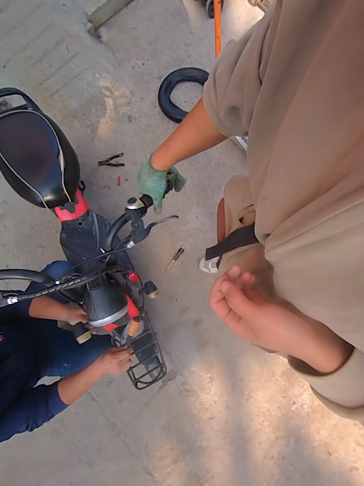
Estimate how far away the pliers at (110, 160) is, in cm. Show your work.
Opposite edges: (98, 165), (122, 162)
Real span across the line of sight ≈ 17.5 cm
Apparent span = sqrt((122 - 98)^2 + (165 - 162)^2) = 24 px
Focal length ≈ 220 px
Distance from the camera = focal length * real span / apparent span = 220 * 17.5 / 24 = 160.4 cm
